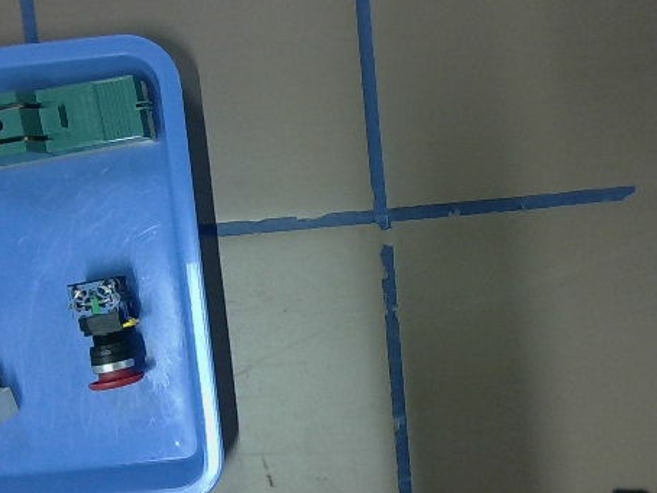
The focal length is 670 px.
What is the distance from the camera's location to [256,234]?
49.7 centimetres

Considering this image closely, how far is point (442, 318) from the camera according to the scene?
49.6 centimetres

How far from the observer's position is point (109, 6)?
1.611ft

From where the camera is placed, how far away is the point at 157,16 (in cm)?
49.0

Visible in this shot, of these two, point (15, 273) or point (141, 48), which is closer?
point (141, 48)

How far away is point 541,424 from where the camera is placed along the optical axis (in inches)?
19.60

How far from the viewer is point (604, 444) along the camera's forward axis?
0.50 metres

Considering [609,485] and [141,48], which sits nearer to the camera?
[141,48]

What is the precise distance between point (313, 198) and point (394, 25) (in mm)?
137

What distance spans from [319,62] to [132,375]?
0.26 meters

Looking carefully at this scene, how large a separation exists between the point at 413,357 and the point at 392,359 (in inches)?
0.60

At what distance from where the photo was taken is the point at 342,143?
19.33 inches

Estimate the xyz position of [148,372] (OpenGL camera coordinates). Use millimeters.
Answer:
(-135, -95, -505)

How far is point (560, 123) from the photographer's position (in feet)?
1.59

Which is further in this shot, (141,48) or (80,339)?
(80,339)

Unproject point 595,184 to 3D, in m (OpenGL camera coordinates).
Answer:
(0.195, 0.045, -0.486)

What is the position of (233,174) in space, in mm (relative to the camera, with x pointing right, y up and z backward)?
(-69, 53, -495)

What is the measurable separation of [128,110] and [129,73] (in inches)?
1.22

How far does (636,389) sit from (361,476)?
0.22 m

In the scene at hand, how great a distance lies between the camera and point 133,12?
1.610 ft

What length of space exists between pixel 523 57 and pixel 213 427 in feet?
1.14
